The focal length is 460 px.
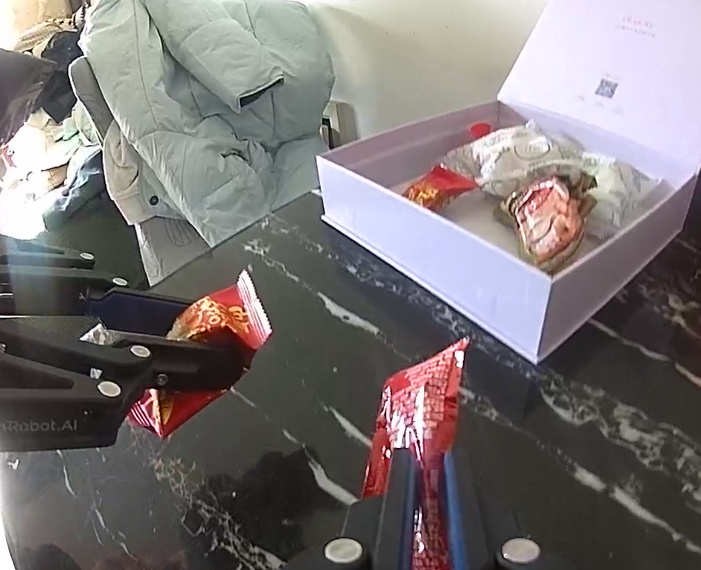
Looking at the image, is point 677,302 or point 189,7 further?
point 189,7

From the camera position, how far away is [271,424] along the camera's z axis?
23.9 cm

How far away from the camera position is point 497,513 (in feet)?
0.264

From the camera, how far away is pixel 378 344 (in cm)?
27.2

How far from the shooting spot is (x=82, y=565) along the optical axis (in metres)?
0.181

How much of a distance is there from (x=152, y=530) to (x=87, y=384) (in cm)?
12.7

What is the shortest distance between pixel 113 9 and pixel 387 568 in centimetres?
100.1

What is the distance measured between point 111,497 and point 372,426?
15.7 cm

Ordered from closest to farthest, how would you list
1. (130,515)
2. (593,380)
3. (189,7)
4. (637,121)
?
(130,515) → (593,380) → (637,121) → (189,7)

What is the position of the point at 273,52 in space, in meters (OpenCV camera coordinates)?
(-0.169, -0.468, 0.831)

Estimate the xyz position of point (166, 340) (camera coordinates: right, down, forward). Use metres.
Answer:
(-0.069, 0.019, 0.160)

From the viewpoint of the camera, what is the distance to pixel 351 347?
27.5 cm

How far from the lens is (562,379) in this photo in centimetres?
23.0

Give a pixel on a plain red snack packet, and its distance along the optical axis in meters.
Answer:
[420, 414], 0.130 meters

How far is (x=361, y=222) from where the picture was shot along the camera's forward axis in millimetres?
342

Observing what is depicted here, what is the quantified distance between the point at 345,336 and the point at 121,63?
2.333 ft

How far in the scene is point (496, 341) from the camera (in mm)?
260

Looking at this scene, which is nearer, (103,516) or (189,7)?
(103,516)
